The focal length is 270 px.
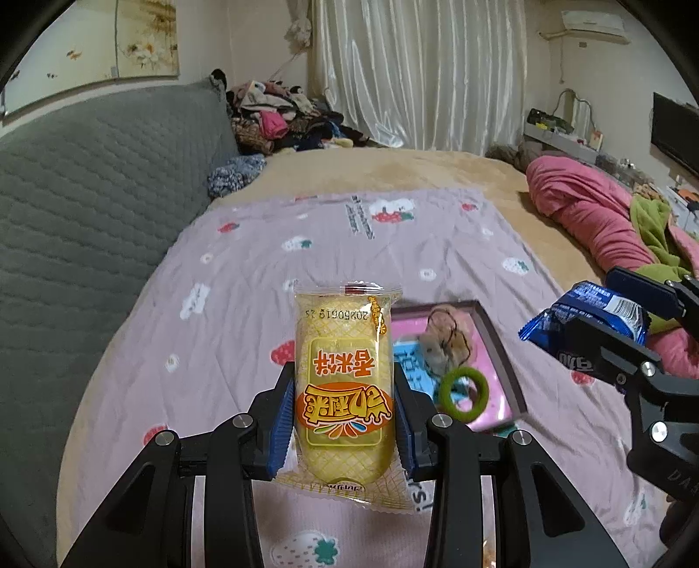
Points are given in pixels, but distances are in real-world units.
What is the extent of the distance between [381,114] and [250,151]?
1.26m

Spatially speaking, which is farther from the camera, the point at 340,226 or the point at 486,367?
the point at 340,226

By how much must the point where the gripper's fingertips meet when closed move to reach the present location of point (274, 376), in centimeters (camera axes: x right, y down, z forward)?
(-10.8, 8.3, 26.1)

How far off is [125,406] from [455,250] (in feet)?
2.44

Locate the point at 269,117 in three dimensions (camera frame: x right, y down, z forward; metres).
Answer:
(-0.461, -1.111, 1.327)

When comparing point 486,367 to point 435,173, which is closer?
point 486,367

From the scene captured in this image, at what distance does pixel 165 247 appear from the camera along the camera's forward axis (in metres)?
0.71

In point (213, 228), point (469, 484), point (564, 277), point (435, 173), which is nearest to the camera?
point (469, 484)

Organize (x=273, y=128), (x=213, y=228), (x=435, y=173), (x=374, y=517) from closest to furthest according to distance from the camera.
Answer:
(x=374, y=517) < (x=213, y=228) < (x=435, y=173) < (x=273, y=128)

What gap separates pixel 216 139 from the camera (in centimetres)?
106.5

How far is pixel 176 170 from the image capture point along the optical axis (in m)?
0.77

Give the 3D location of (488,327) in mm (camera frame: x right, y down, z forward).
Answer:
(245, 47, 415)

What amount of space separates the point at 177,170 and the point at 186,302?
0.63m

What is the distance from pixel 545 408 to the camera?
30.7cm

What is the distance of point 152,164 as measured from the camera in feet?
2.09

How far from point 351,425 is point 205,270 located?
1.941 ft

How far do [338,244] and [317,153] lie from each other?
99.4 cm

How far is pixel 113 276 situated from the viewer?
1.596ft

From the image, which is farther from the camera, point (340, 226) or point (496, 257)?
point (340, 226)

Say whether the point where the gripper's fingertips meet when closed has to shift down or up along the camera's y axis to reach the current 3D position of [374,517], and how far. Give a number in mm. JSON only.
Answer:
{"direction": "down", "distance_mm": 224}

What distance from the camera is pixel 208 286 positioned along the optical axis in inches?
20.97

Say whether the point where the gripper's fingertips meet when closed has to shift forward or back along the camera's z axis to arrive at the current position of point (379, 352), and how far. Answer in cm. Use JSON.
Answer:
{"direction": "back", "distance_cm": 2.5}

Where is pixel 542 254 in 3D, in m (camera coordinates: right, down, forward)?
(0.544, -0.124, 0.592)

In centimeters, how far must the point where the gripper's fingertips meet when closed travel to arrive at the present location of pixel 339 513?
24.9

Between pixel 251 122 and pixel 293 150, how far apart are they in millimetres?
334

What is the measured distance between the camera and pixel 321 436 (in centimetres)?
8.8

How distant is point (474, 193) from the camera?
0.85 m
